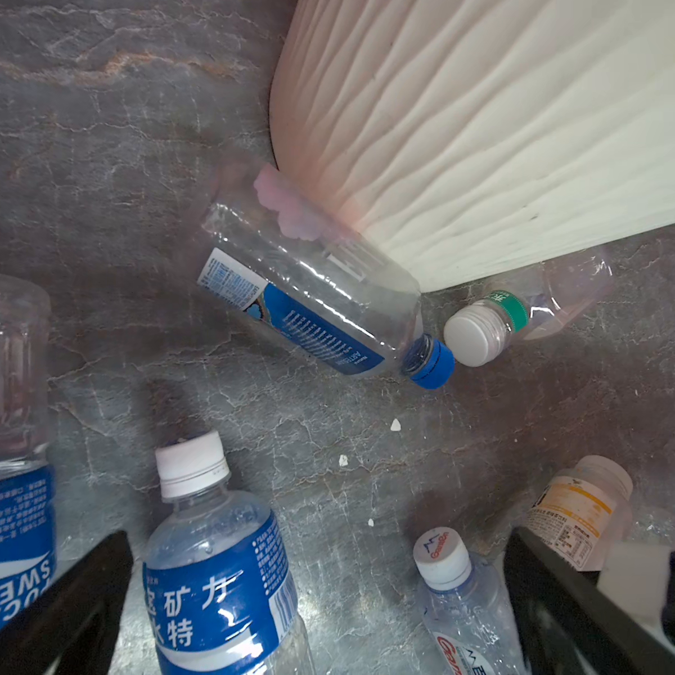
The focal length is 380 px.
Operator: Answer right or left: which side of the blue-labelled bottle @ <282, 261> is the gripper on in the image?
Robot: right
Operator: Compared with the small bottle @ <582, 514>, is the blue-labelled bottle @ <282, 261> closer to the camera or farther from it?
Robot: closer
Operator: Hey, if someone wanted to slide the small bottle @ <582, 514> so it lines up with the gripper, would they push it right or left in the photo?
Robot: left
